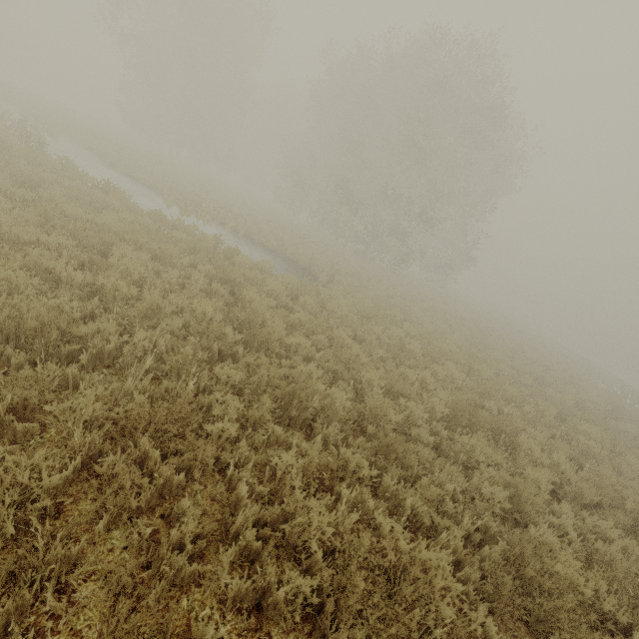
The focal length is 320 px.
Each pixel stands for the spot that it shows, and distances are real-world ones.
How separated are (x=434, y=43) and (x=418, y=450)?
91.1ft

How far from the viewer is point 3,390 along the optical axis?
2922 millimetres

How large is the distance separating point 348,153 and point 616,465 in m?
23.4

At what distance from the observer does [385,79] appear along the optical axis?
916 inches

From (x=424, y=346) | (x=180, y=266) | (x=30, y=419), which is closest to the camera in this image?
(x=30, y=419)

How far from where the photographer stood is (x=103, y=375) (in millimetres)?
3949

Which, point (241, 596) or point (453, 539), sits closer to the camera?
point (241, 596)

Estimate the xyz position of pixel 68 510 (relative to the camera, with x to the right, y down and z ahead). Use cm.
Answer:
(-210, 160, 267)

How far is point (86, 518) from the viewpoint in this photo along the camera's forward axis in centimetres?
268

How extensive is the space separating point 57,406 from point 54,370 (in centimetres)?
69

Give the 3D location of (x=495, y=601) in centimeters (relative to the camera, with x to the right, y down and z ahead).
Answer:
(194, 310, 351)

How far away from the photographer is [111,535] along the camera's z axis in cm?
265

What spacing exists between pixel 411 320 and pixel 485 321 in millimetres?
14564

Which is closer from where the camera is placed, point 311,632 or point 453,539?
point 311,632

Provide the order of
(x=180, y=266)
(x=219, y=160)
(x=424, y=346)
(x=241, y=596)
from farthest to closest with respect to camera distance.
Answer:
(x=219, y=160) > (x=424, y=346) > (x=180, y=266) > (x=241, y=596)

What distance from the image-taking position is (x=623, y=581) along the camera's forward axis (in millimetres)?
4059

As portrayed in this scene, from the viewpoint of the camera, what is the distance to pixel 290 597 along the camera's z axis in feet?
8.20

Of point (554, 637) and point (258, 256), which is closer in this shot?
point (554, 637)

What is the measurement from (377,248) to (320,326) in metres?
20.2
